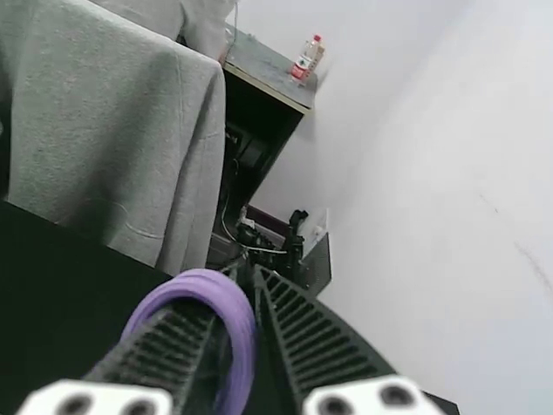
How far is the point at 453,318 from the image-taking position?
74.9 centimetres

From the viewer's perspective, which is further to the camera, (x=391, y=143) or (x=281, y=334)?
(x=391, y=143)

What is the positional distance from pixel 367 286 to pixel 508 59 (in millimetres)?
661

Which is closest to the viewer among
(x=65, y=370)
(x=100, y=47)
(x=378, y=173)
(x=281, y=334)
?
(x=281, y=334)

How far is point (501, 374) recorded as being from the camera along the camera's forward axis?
610 millimetres

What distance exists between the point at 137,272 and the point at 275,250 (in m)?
1.306

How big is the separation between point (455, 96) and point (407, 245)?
45.1 centimetres

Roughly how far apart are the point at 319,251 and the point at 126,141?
100.2 cm

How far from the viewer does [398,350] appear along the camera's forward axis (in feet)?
2.800

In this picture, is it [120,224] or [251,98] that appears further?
[251,98]

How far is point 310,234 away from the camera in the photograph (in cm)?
171.0

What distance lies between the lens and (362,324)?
3.361 feet

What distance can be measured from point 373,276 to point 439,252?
24.5 cm

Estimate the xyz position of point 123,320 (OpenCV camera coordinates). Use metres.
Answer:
(-0.175, 0.129, 0.452)

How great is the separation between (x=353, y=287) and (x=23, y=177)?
86.4 centimetres

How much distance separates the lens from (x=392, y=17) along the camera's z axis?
4.903 feet

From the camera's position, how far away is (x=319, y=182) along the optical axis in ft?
5.970

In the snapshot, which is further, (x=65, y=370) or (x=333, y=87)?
(x=333, y=87)

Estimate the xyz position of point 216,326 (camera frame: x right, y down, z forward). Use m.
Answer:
(-0.015, 0.031, 0.102)

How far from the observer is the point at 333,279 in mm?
1302

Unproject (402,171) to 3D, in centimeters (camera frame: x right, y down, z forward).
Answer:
(38.2, -11.0, 119.8)

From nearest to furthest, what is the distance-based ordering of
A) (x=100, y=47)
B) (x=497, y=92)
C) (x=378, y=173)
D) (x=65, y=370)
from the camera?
(x=65, y=370) < (x=100, y=47) < (x=497, y=92) < (x=378, y=173)

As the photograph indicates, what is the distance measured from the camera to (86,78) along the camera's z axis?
0.590 m
